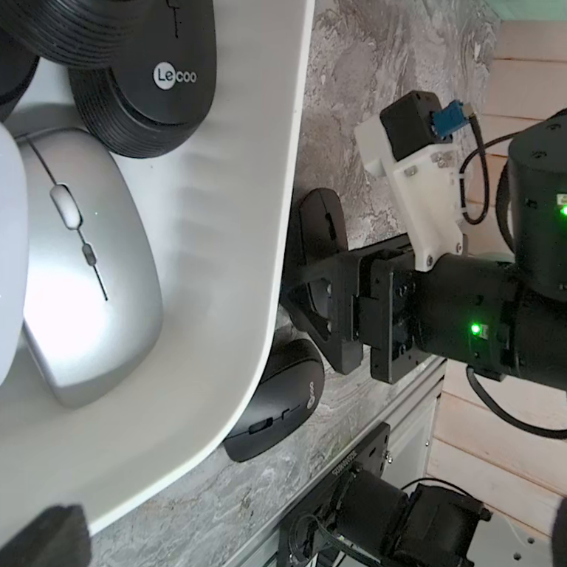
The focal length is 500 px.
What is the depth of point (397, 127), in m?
0.27
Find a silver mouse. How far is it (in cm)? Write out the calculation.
Pixel: (93, 308)
Edge pixels: (88, 134), (95, 399)
Apparent size = √((95 - 88)² + (399 - 134)²) = 265 px
Physical size ≈ 10.4 cm
Depth = focal length × physical size / apparent size = 500 × 10.4 / 265 = 19.6 cm
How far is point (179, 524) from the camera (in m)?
0.31
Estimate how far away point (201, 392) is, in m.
0.23
